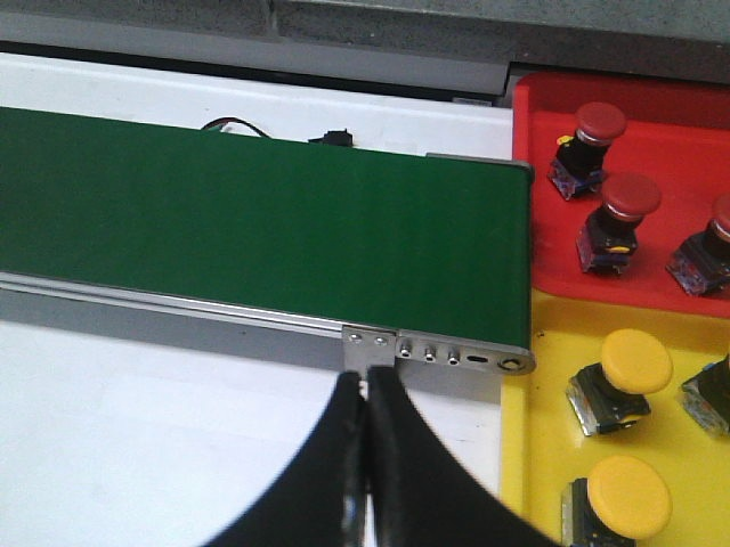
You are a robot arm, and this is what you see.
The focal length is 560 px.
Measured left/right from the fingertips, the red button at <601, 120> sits 17.3 centimetres to the right.
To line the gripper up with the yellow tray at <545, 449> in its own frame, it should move 11.0 centimetres to the right and 16.3 centimetres down.
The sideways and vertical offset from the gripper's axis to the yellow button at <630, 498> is 12.1 centimetres to the right and 12.6 centimetres down.
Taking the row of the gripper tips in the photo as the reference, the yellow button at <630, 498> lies below it.
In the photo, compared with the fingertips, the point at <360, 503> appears lower.
